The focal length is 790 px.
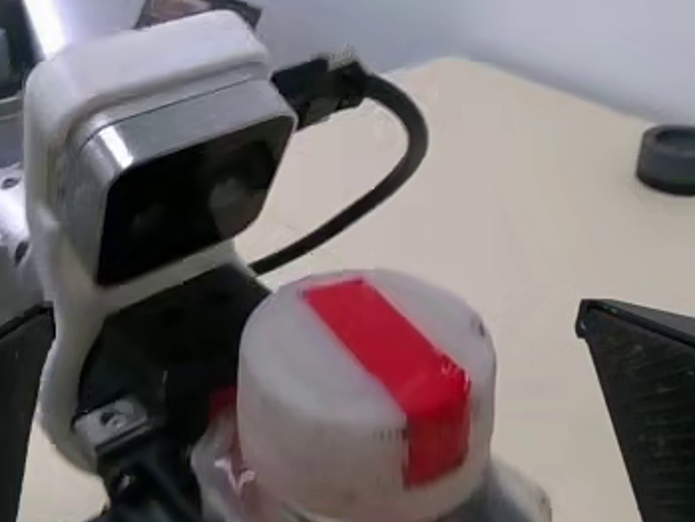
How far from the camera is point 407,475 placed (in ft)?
0.352

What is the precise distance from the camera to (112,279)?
0.157 meters

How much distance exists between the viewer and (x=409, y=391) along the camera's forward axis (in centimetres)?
10.5

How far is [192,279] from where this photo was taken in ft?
0.588

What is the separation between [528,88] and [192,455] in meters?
0.781

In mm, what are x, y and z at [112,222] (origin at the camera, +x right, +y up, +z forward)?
(-43, 7, 140)

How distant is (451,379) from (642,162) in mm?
622

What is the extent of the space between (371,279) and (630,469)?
47mm

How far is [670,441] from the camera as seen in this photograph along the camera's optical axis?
89 mm

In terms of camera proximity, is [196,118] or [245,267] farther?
[245,267]

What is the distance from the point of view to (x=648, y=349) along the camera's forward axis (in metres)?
0.094

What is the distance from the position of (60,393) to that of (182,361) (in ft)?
0.128

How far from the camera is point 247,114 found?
143 millimetres

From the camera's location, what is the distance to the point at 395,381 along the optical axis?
106mm

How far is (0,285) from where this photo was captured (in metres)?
0.217

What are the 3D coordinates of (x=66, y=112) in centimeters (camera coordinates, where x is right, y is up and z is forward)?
(-4.9, 2.6, 13.2)

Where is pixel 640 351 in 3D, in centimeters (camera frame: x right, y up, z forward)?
(3.3, -1.0, 9.6)

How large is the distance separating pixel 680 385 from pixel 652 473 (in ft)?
0.040

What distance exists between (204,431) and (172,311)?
3.3cm
